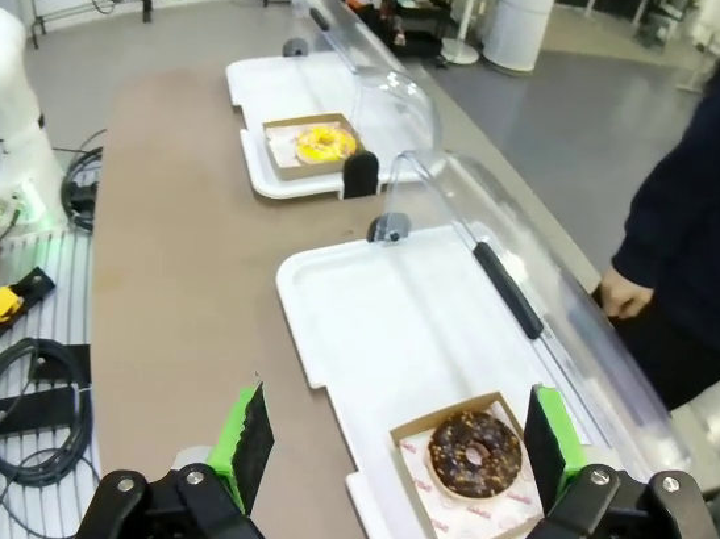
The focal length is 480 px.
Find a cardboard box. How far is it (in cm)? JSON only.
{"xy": [458, 523], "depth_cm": 40.3}
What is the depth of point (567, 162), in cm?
252.0
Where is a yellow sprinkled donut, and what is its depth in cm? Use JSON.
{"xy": [324, 143], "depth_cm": 73.4}
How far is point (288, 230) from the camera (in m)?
0.640
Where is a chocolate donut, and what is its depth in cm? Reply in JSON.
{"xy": [473, 448], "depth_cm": 43.5}
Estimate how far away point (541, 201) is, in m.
2.218
